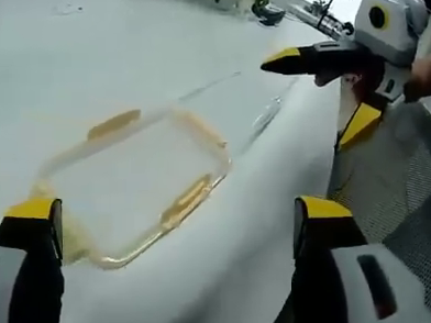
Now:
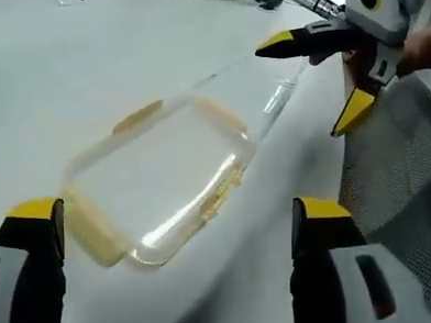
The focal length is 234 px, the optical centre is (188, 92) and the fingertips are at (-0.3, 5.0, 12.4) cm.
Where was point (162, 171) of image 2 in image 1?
[133, 178]
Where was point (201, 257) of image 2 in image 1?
[165, 262]
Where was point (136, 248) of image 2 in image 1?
[100, 248]
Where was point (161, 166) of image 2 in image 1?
[132, 173]
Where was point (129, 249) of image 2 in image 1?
[91, 248]
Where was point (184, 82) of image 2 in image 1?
[172, 93]
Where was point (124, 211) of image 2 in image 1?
[92, 212]
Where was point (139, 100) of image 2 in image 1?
[120, 109]
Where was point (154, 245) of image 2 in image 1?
[118, 246]
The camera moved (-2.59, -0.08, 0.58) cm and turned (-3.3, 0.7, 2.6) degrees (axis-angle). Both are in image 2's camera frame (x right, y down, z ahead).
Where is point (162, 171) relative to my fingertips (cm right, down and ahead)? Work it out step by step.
In image 1: (133, 178)
Lens distortion: too large to triangulate
Estimated depth: about 19.7 cm
Right of the camera: about -2.3 cm
Down from the camera: about 7.0 cm
From the fingertips = (right, down, depth) - fingertips = (-2.3, 7.0, 19.7) - (-0.3, 5.0, 12.4) = (-2.0, 2.0, 7.3) cm
Would the fingertips close on that exact spot? no
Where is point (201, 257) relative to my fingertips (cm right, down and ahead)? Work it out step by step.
In image 1: (165, 262)
Lens distortion: too large to triangulate
Estimated depth: about 14.2 cm
Right of the camera: about 1.0 cm
Down from the camera: about 12.3 cm
From the fingertips = (right, down, depth) - fingertips = (1.0, 12.3, 14.2) - (-0.3, 5.0, 12.4) = (1.3, 7.3, 1.8) cm
Would the fingertips close on that exact spot? no
